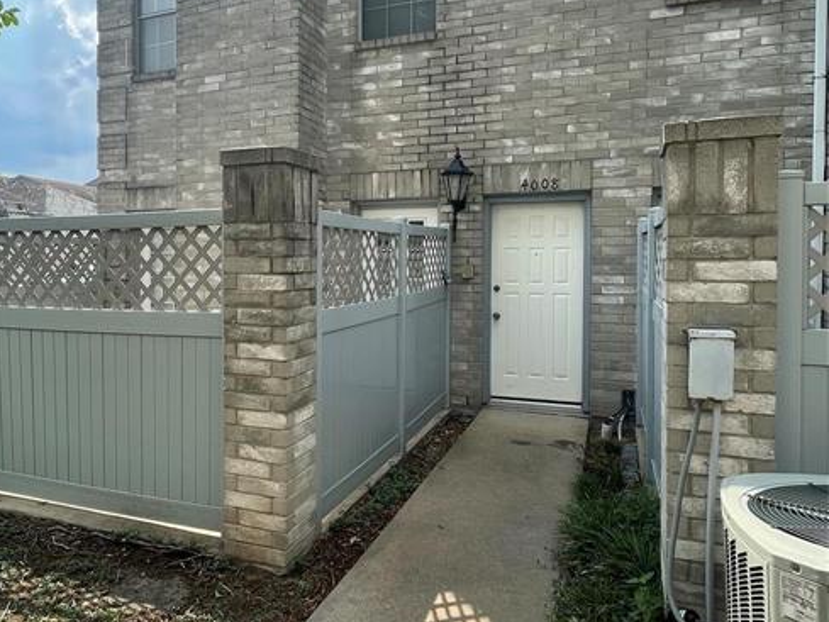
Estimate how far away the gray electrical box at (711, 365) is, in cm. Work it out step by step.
Endpoints: (712, 328), (709, 401)
Actual size ~ 28.6 cm
Size in the image = sqrt((712 - 709)**2 + (401 - 328)**2) = 73 px
Focal length ~ 630 px
Distance from the camera = focal length * actual size / size in the image = 630 * 28.6 / 73 = 246.8 cm
